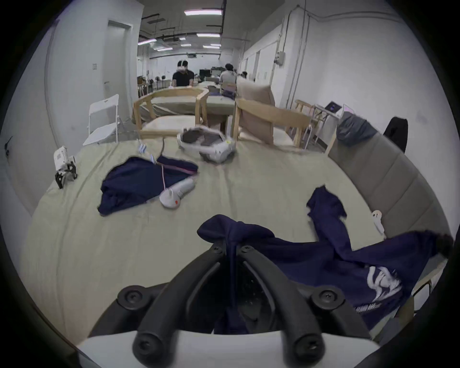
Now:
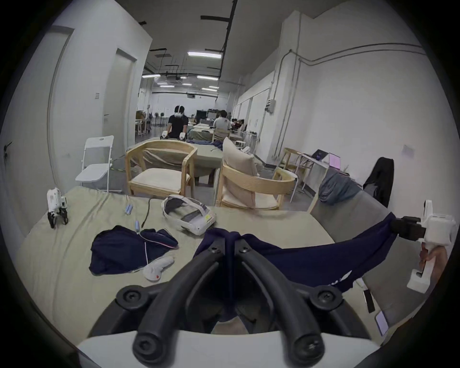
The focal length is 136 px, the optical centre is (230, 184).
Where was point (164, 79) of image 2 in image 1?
[161, 43]
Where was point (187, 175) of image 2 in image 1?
[201, 118]
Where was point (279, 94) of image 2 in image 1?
[288, 46]
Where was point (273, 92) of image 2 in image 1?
[282, 45]
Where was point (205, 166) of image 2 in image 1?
[217, 113]
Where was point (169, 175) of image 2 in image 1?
[181, 119]
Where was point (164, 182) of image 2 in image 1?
[177, 125]
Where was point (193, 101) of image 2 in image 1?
[195, 61]
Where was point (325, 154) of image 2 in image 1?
[339, 107]
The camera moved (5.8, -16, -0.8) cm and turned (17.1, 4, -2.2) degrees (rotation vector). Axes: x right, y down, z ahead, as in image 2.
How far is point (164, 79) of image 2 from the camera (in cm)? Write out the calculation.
In image 1: (161, 43)
Lens distortion: too large to triangulate
Depth by eye ≈ 484.8 cm
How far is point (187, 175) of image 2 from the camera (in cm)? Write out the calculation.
In image 1: (201, 118)
Lens distortion: too large to triangulate
Depth by eye ≈ 119.1 cm
